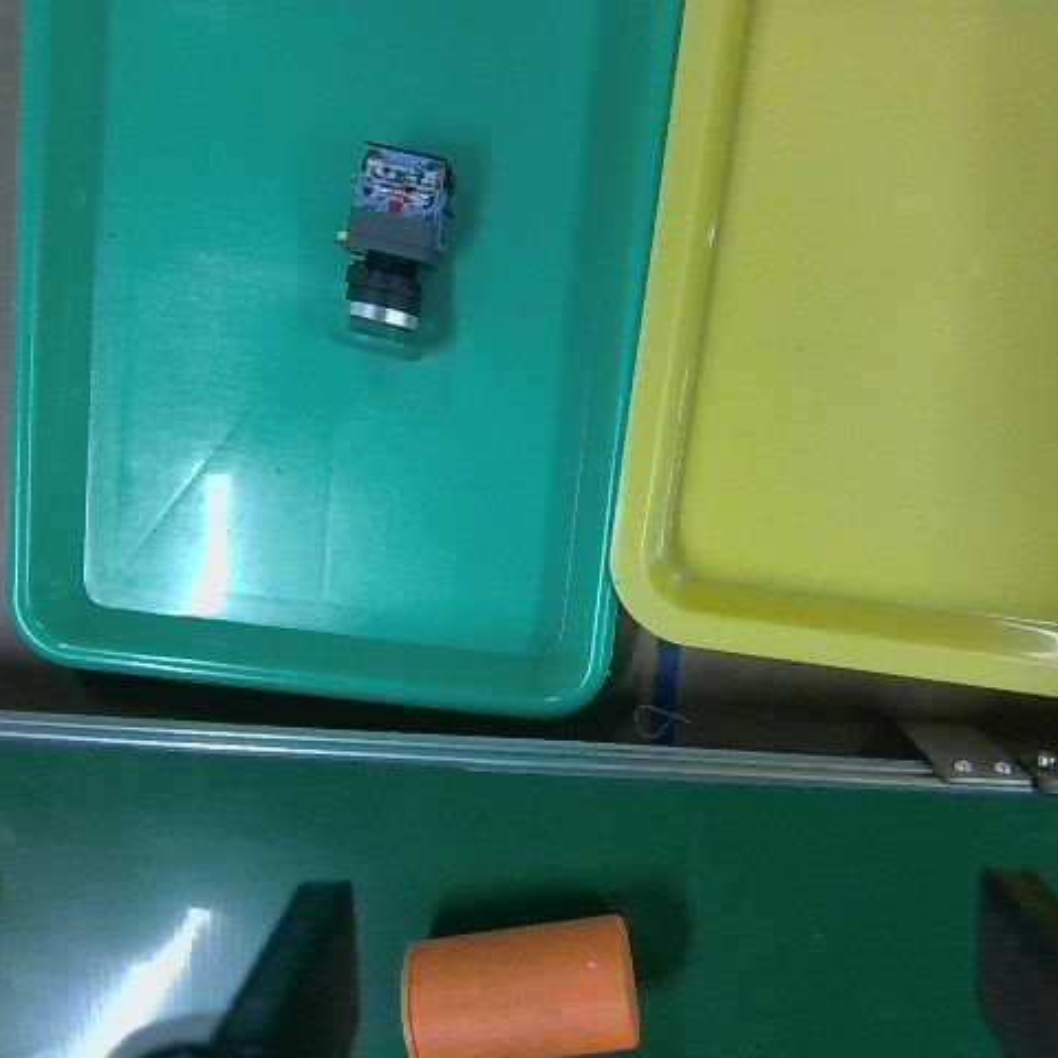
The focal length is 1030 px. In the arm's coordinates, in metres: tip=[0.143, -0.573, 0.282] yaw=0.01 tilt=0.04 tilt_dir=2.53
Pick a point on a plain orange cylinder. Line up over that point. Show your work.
Plain orange cylinder: pixel (523, 984)
Spot straight below the gripper: (637, 622)
Gap right in the image ≈ -0.044 m
Gap up in the image ≈ -0.120 m
Image right, in the arm's axes = (cos(yaw), sin(yaw)) = (cos(0.01), sin(0.01)) = (1.000, 0.010)
Image up, in the arm's axes = (-sin(yaw), cos(yaw)) = (-0.010, 1.000)
Move = gap right × image right + gap up × image up = -0.044 × (1.000, 0.010) + (-0.120) × (-0.010, 1.000) = (-0.043, -0.120) m
New position = tip + move = (0.143, -0.573) + (-0.043, -0.120) = (0.100, -0.693) m
Length of the move = √((-0.043)² + (-0.120)²) = 0.127 m
Lined up to begin with (within 0.02 m)? 0.127 ≥ 0.02, so no
